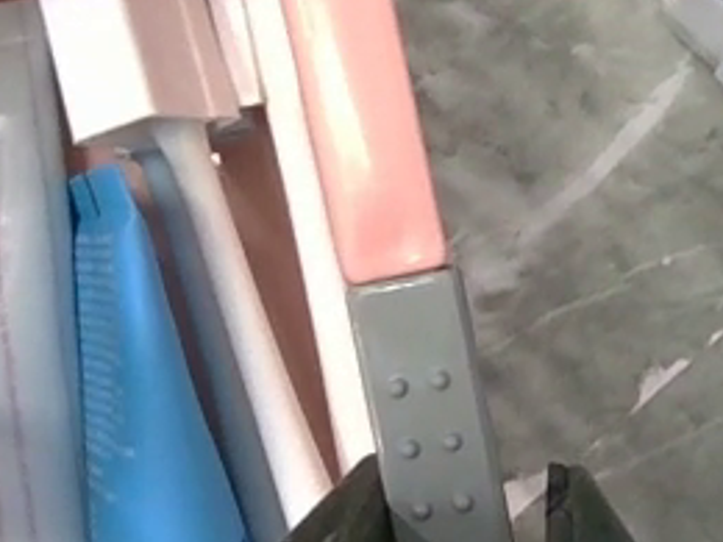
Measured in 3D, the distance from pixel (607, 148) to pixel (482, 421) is 0.093 metres.
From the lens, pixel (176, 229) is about 0.175 metres away.
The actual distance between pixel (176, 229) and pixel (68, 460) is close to 0.038 metres.
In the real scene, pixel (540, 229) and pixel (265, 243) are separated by 0.050 metres, point to point.
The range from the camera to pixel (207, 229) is 0.172 metres.
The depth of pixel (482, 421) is 0.120 metres.
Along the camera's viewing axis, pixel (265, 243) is 0.180 metres out.
